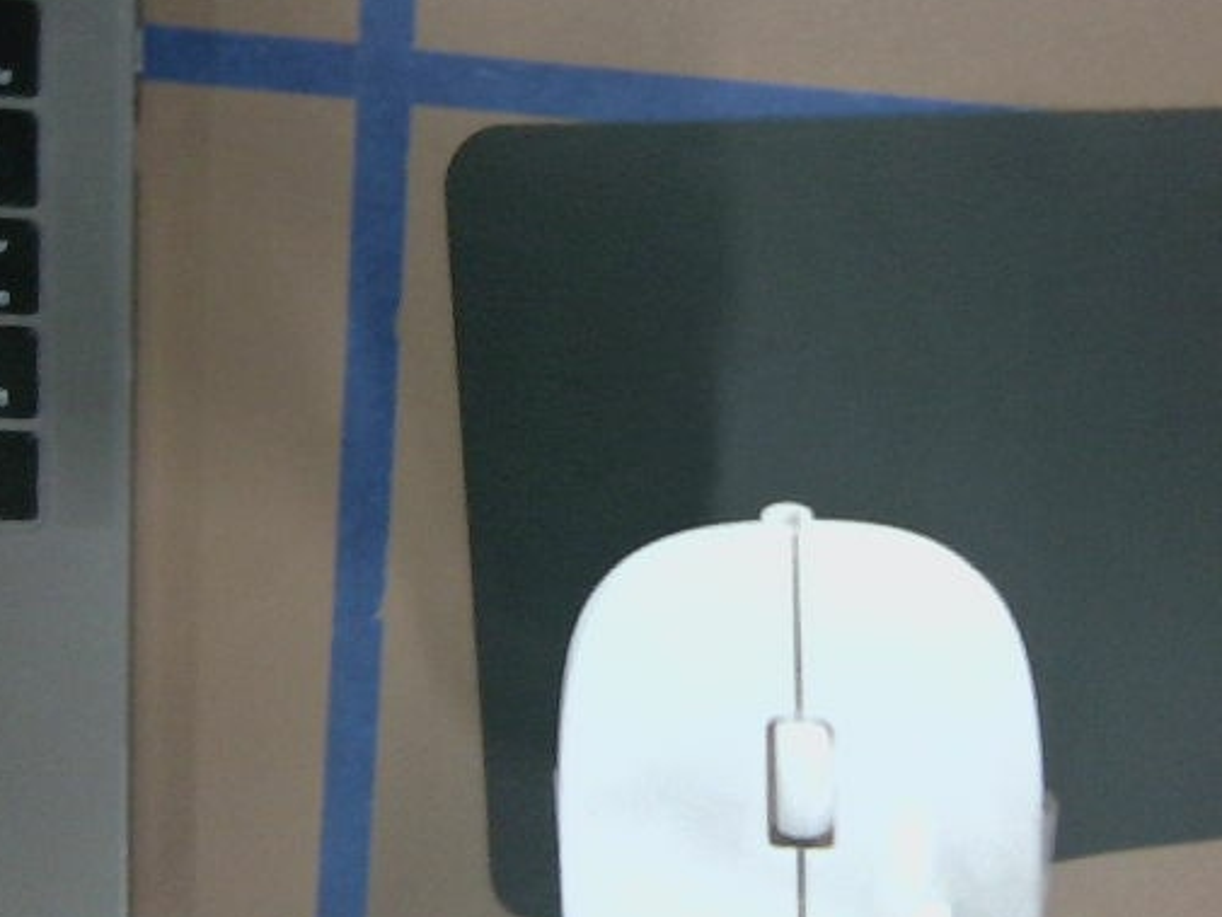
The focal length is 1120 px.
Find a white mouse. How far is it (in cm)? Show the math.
Pixel: (802, 744)
Opposite edges: (560, 727), (1036, 727)
Apparent size = 1036 − 560 = 476 px
True size ≈ 5.6 cm
Depth = focal length × true size ÷ apparent size = 1120 × 5.6 ÷ 476 = 13.2 cm
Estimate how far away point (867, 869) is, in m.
0.132
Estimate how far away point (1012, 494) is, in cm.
24.1
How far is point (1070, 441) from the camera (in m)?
0.241
